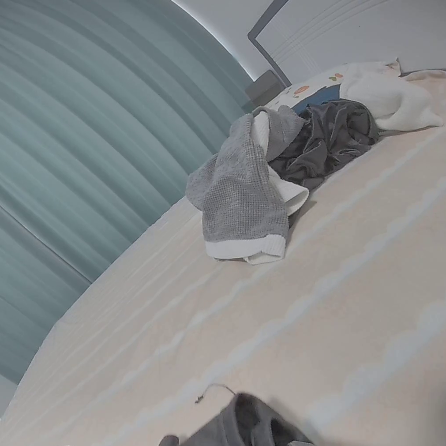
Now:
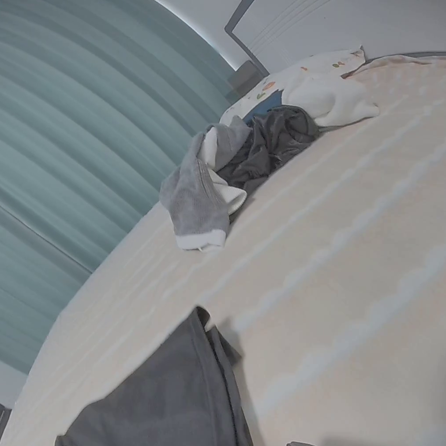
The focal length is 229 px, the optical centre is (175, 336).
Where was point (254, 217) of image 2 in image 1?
[325, 223]
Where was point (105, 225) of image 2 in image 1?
[109, 233]
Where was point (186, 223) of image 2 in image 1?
[227, 224]
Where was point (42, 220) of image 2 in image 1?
[43, 223]
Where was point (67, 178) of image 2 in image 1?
[72, 180]
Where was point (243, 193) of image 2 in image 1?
[305, 191]
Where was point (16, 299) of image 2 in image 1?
[11, 305]
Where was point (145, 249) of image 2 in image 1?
[158, 258]
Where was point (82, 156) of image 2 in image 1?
[90, 159]
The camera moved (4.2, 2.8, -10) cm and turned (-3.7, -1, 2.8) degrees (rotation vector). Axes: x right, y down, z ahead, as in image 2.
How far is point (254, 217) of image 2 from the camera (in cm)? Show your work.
In image 1: (325, 223)
Lens distortion: too large to triangulate
Estimated depth ≈ 28.5 cm
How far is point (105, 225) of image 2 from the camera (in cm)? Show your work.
In image 1: (109, 233)
Lens distortion: too large to triangulate
Estimated depth ≈ 148.4 cm
